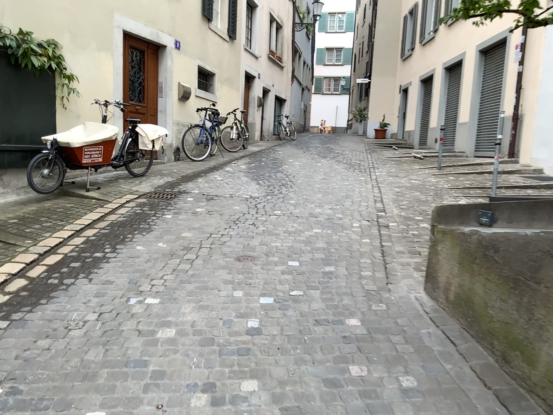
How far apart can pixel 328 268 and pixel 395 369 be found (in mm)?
1363

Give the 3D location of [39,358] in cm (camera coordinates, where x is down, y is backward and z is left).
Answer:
(80, -243, 123)

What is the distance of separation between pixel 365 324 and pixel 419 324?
32cm

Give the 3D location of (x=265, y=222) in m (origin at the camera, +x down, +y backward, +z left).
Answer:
(0.16, -4.94, 0.07)

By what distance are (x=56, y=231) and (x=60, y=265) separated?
35.2 inches

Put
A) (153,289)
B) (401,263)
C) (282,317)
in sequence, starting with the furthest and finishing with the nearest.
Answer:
(401,263)
(153,289)
(282,317)

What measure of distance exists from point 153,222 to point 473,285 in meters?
3.26

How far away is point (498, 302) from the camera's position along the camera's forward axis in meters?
2.42

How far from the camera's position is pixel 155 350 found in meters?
2.51

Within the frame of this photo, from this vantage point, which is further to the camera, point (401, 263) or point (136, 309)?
point (401, 263)

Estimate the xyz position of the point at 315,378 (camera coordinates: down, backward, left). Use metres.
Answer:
(0.85, -2.29, -0.22)

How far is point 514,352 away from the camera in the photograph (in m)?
2.28

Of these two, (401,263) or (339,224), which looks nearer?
(401,263)

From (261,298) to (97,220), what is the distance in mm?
2447

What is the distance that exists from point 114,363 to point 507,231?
215 cm

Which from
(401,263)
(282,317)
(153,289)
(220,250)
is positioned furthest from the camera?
(220,250)

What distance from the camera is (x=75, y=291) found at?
3.21 m

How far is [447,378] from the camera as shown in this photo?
2291 millimetres

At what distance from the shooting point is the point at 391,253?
13.3ft

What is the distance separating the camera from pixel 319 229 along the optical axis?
473 cm

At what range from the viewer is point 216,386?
87.3 inches

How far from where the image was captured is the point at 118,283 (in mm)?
3355

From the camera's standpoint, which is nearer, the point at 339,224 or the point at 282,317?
the point at 282,317
